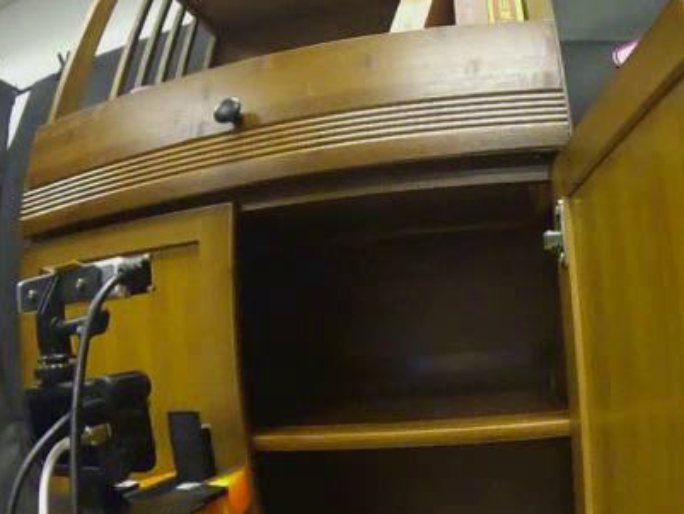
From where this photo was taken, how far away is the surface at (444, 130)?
0.441 m
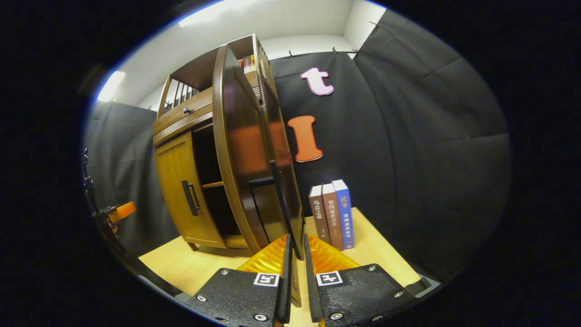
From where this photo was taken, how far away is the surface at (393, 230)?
0.849 m
